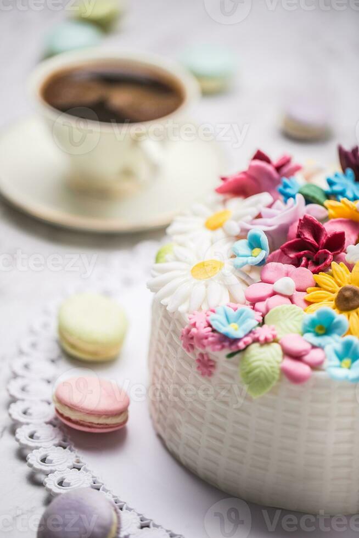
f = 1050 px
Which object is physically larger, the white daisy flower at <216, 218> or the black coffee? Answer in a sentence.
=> It's the black coffee.
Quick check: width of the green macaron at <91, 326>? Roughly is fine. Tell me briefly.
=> Best guess: 39 mm.
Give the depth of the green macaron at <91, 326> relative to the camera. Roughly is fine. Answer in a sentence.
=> Its depth is about 553 mm.
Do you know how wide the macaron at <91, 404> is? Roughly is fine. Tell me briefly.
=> Looks like 37 mm.
